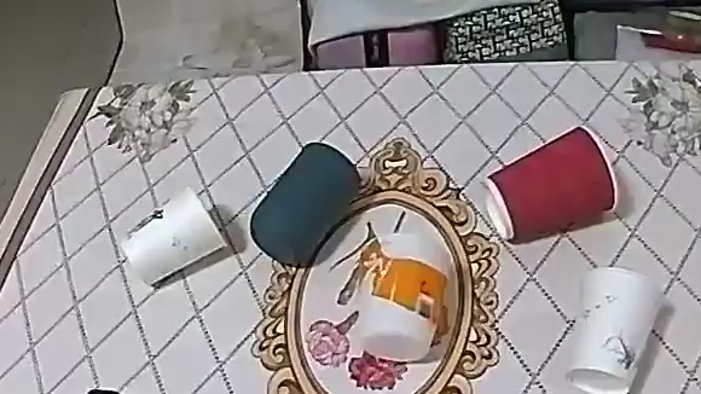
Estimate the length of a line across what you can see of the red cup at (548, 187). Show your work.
Real size ≈ 8.0 cm
Opposite edges: (530, 152), (570, 229)
Size in pixels = sqrt((570 - 530)^2 + (229 - 152)^2) = 87 px
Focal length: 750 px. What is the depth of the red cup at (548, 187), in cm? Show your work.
Distance = focal length * real size / size in pixels = 750 * 8.0 / 87 = 69.0 cm
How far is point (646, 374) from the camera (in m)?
0.612
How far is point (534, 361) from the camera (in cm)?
62.5
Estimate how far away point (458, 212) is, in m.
0.745
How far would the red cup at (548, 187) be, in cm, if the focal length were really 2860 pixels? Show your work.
Distance = focal length * real size / size in pixels = 2860 * 8.0 / 87 = 263.0 cm
